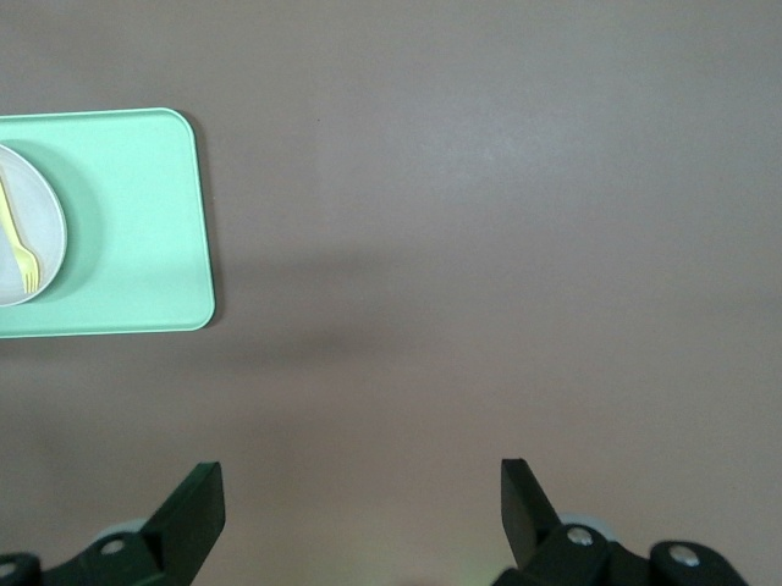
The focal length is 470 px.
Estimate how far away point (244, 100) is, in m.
0.542
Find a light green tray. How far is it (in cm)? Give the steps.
Pixel: (120, 167)
Opposite edges: (99, 112), (108, 333)
Size in the image = √((108 - 99)² + (333 - 112)²) = 221 px
Real size ≈ 26.9 cm
Depth = focal length · real size / size in the image = 470 · 26.9 / 221 = 57.2 cm
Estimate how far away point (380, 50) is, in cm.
52.7
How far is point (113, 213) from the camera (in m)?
0.570
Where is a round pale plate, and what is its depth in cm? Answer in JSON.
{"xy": [39, 220], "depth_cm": 57.1}
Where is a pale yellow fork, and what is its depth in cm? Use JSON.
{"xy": [26, 259], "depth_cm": 57.8}
